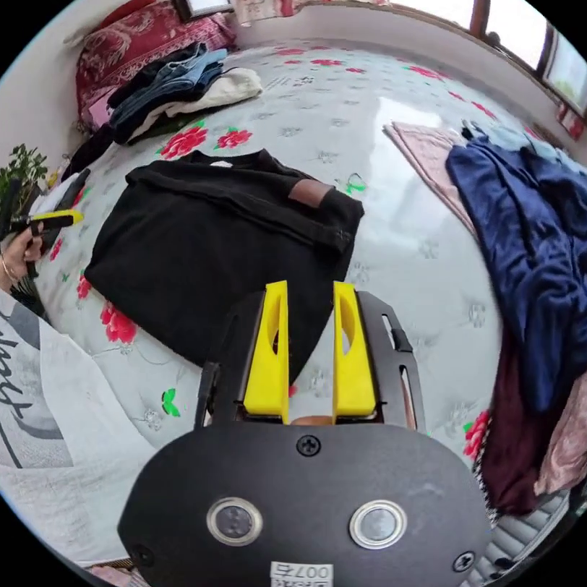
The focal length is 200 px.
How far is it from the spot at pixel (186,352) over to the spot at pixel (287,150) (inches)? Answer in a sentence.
The distance of the spot at pixel (186,352) from the spot at pixel (287,150) is about 16.4 inches.
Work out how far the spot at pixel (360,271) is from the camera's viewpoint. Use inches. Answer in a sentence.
The z-distance from the camera to the spot at pixel (360,271) is 10.8 inches.
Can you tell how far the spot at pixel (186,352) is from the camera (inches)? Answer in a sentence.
Along the camera's viewing axis, the spot at pixel (186,352) is 10.1 inches out.
